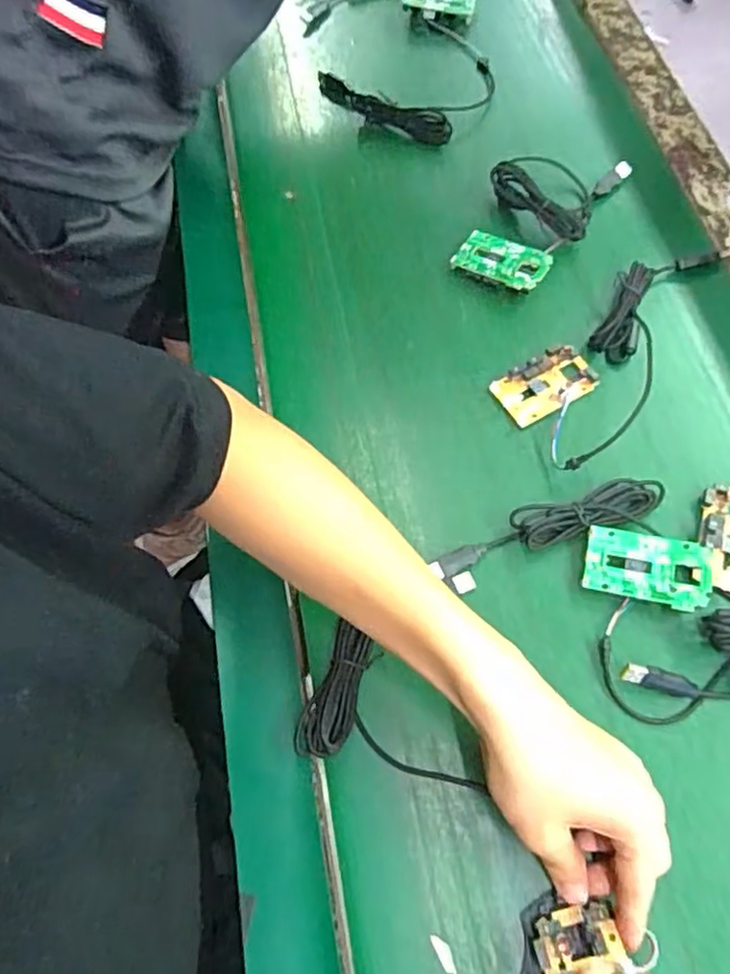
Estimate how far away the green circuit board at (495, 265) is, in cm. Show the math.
Opposite edges: (457, 249), (546, 275)
Physical size ≈ 7.9 cm
Apparent size = √((546 − 457)² + (275 − 249)²) = 93 px
Focal length ≈ 660 px
Depth = focal length × physical size ÷ apparent size = 660 × 7.9 ÷ 93 = 56.1 cm
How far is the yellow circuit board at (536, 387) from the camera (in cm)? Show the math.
Opposite edges: (503, 409), (586, 361)
Physical size ≈ 7.5 cm
Apparent size = √((586 − 503)² + (409 − 361)²) = 96 px
Depth = focal length × physical size ÷ apparent size = 660 × 7.5 ÷ 96 = 51.6 cm
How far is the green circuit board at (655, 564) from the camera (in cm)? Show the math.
Opposite edges: (584, 558), (712, 581)
Physical size ≈ 8.7 cm
Apparent size = √((712 − 584)² + (581 − 558)²) = 130 px
Depth = focal length × physical size ÷ apparent size = 660 × 8.7 ÷ 130 = 44.2 cm
